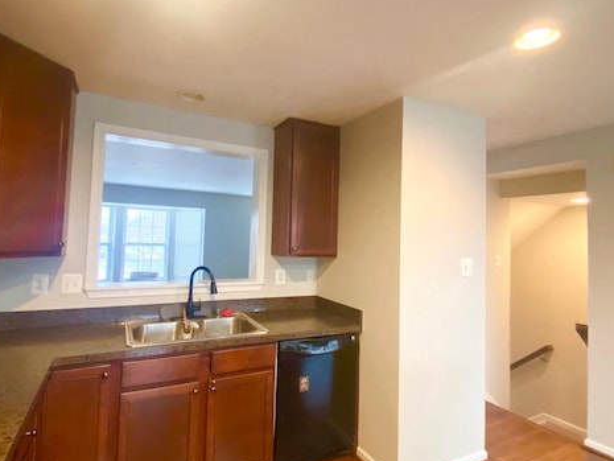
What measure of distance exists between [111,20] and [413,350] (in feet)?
7.52

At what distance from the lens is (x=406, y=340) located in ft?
6.93

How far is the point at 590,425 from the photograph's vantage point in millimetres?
2677

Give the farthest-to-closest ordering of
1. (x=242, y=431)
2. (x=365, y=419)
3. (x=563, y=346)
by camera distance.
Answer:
(x=563, y=346) > (x=365, y=419) > (x=242, y=431)

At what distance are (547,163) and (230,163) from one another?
10.9 ft

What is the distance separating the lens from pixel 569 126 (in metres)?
2.66

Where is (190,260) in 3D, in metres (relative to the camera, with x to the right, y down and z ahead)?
(-2.43, 0.62, 6.97)

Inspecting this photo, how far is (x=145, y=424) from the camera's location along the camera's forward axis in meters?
1.74

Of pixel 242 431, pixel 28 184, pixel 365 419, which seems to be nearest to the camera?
pixel 28 184

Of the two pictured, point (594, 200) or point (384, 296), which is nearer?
point (384, 296)

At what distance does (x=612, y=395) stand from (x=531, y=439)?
61cm

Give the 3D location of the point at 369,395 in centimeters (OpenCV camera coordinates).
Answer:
(39, 107, 232)

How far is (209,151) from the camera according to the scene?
2.53 meters

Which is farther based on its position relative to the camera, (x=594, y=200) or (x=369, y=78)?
(x=594, y=200)

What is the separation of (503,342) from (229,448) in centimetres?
307

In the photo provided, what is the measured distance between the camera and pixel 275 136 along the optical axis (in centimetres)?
272

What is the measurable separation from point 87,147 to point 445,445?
295 centimetres

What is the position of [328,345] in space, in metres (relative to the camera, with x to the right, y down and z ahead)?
(0.12, 0.73, 2.25)

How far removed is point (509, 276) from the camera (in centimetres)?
377

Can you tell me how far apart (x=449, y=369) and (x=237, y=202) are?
5.75 m

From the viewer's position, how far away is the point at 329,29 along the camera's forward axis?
56.8 inches

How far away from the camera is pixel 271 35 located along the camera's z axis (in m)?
1.48
